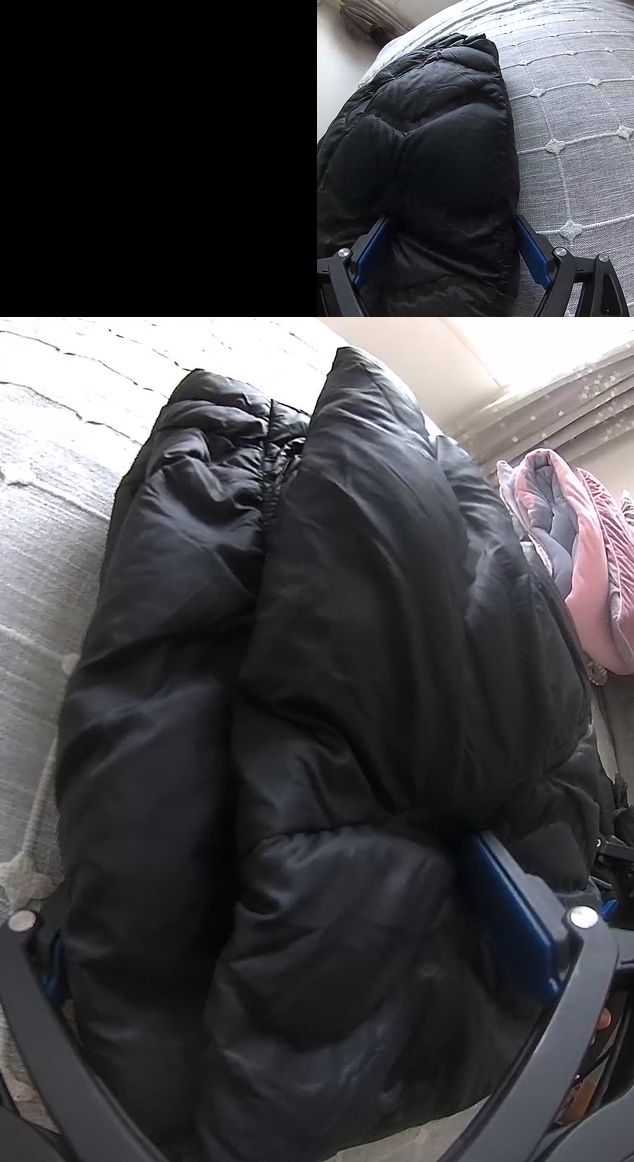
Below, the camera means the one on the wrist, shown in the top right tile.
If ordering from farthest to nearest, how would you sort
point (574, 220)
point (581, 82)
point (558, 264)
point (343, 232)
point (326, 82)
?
1. point (326, 82)
2. point (581, 82)
3. point (574, 220)
4. point (343, 232)
5. point (558, 264)

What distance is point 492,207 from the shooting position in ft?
0.327

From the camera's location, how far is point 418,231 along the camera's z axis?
96 millimetres

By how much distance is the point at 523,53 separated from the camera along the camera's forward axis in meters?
0.275

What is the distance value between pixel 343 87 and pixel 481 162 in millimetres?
2053

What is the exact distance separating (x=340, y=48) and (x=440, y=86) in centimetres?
240.5

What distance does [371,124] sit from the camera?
10.3 cm

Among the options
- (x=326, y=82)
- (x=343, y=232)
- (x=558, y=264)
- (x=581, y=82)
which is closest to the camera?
(x=558, y=264)

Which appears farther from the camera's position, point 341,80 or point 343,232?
point 341,80

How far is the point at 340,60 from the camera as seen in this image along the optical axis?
129.1 cm

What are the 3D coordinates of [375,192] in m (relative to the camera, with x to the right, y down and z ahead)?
(-0.069, 0.023, 0.101)

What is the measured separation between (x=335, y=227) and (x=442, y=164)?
0.333ft

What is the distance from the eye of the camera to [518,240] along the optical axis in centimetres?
10.0

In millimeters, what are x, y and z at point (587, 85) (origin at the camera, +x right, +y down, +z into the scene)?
(165, -108, 190)

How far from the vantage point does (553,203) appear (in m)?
0.155

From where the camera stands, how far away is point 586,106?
0.180m

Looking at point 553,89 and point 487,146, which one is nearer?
point 487,146

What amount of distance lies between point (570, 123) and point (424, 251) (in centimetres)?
20.2

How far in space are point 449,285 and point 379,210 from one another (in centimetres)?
6.9

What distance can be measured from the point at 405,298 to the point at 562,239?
141mm

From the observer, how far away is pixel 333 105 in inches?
47.49

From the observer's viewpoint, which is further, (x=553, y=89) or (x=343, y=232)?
(x=553, y=89)

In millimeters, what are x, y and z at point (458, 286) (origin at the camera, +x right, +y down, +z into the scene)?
(-8, 75, 78)
